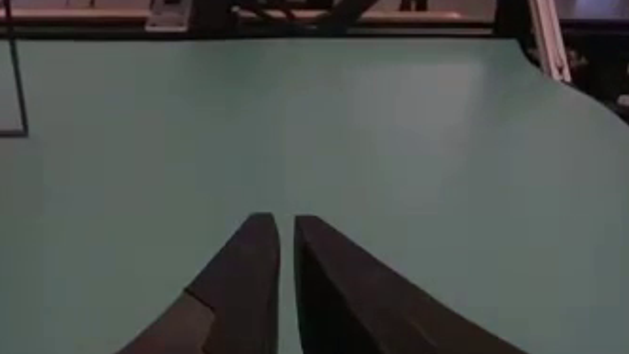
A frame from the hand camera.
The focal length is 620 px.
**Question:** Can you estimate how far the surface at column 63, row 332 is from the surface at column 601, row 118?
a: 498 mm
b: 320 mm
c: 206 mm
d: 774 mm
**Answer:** a

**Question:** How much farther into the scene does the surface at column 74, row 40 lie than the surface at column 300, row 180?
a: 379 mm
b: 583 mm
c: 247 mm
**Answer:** c

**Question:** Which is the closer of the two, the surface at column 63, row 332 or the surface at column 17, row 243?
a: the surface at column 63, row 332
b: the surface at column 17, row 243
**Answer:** a

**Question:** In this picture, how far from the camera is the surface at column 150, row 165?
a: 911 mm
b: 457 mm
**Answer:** b

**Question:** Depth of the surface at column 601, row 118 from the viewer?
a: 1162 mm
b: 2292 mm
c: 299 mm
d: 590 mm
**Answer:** d

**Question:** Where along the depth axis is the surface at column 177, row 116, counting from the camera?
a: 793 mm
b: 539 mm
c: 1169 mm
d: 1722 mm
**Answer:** b

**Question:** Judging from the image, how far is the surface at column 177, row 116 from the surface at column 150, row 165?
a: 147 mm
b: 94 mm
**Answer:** b

